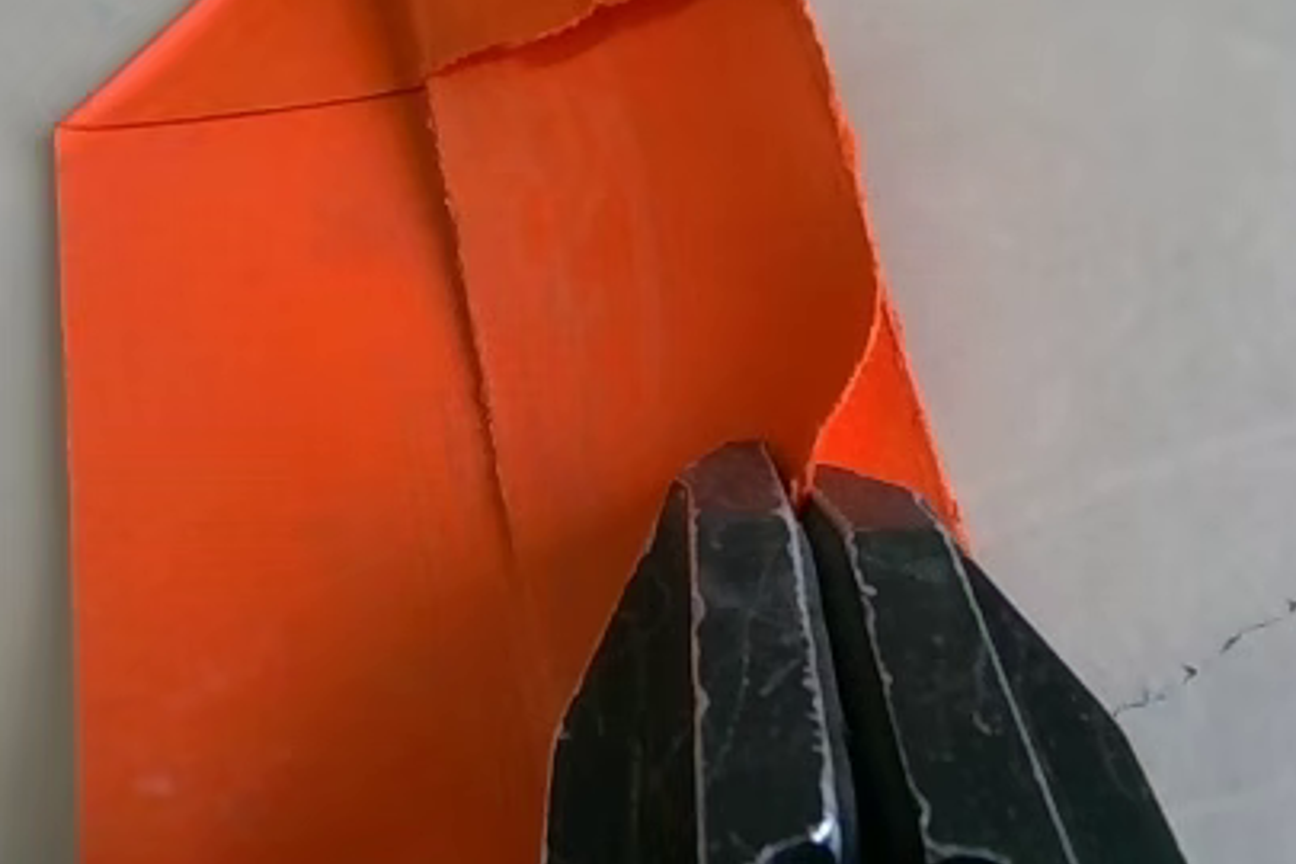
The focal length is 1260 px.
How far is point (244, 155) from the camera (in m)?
0.121
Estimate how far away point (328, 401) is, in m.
0.110
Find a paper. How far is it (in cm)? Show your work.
Position in the image: (462, 225)
Endpoints: (68, 412), (860, 192)
Apparent span = √((860 − 68)² + (412 − 192)²) = 822 px
Real span ≈ 7.3 cm
Depth = focal length × real span ÷ apparent span = 1260 × 7.3 ÷ 822 = 11.2 cm
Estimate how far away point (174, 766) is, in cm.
9.6
